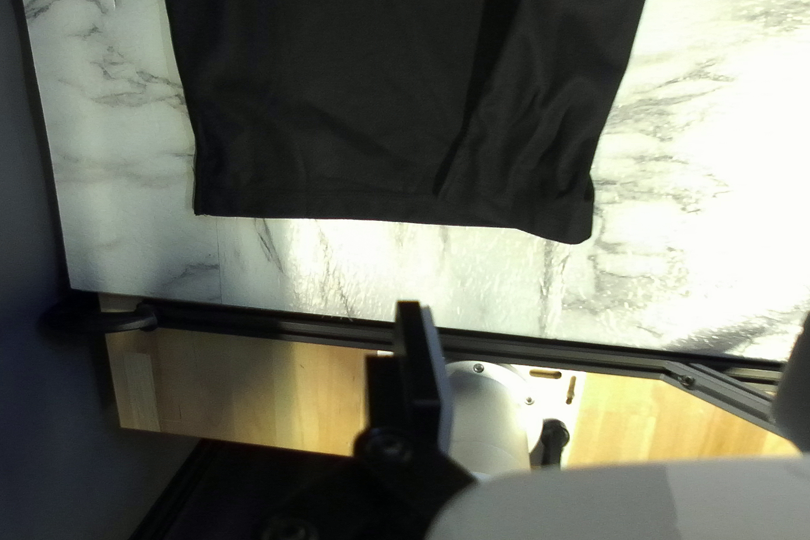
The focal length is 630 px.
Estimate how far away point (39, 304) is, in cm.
60.1
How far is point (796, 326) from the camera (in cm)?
50.5
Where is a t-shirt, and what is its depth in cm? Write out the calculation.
Position in the image: (388, 110)
Edge pixels: (191, 121), (604, 121)
Size in pixels = 604 - 191 = 413 px
Actual size ~ 32.8 cm
Depth = focal length * actual size / size in pixels = 630 * 32.8 / 413 = 50.0 cm
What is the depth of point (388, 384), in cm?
12.4
